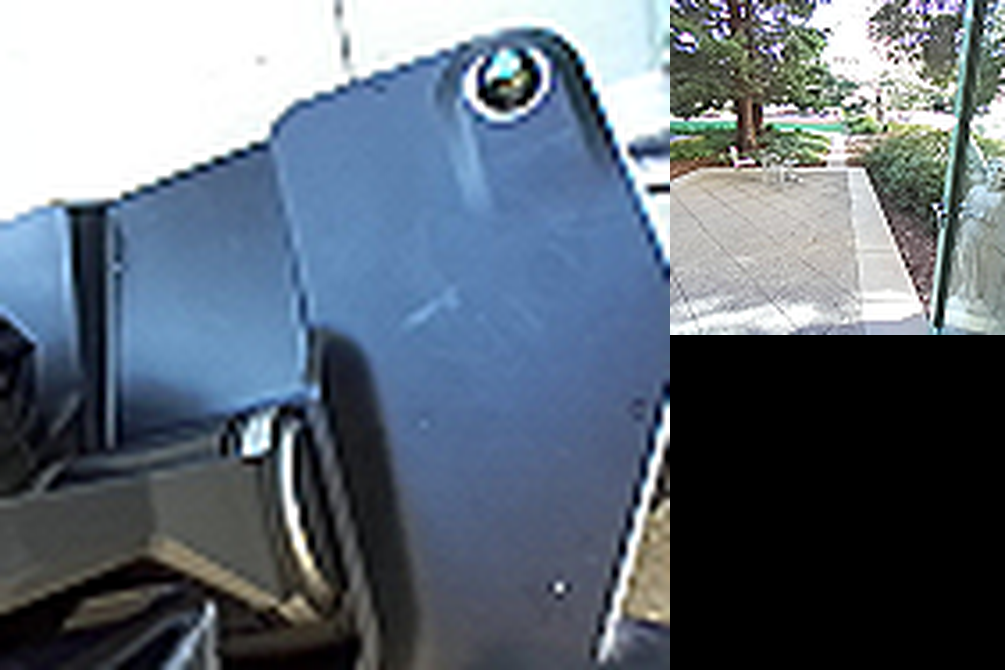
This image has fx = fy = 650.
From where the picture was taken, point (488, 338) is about 41.7 cm away.
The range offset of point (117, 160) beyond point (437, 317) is 42.0 cm.
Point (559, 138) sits 43.1 cm from the camera.
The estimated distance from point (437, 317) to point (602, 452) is 12.9 cm.
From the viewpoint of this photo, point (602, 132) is 42.5 cm away.
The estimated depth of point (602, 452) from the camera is 38.4 cm.
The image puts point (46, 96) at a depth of 89.3 cm.
